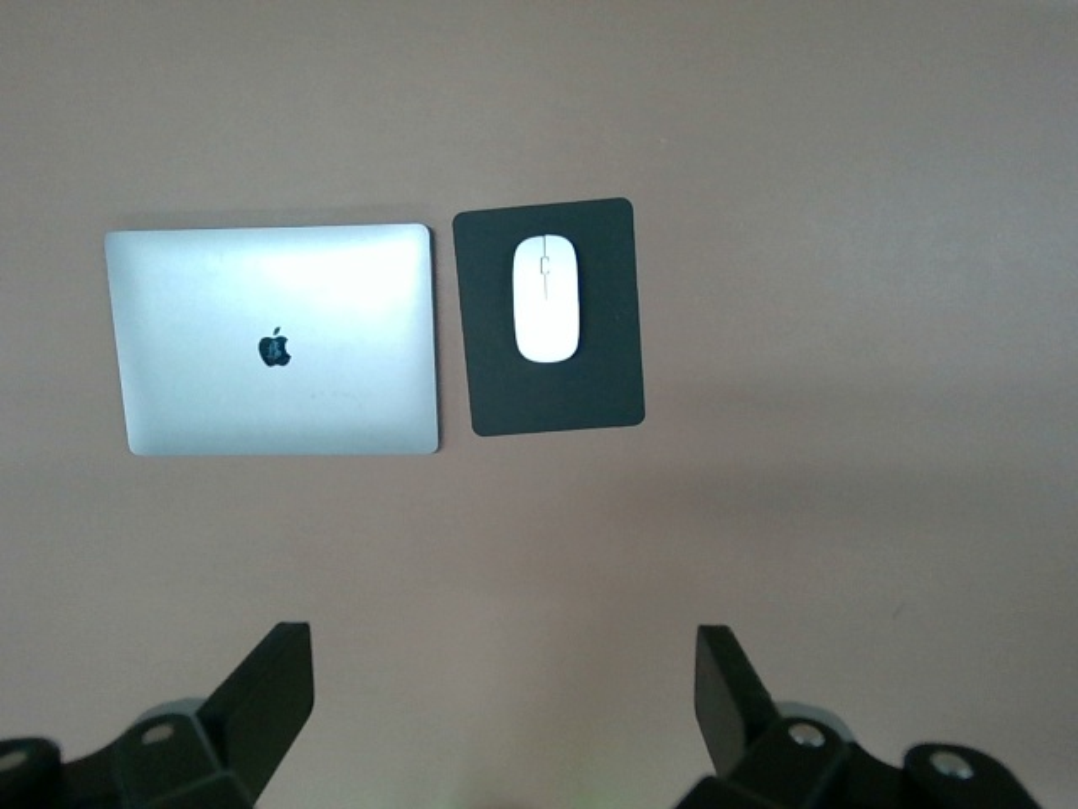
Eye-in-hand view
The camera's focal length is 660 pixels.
which bigger the mouse at (544, 260) vs the silver laptop at (272, 341)	The silver laptop
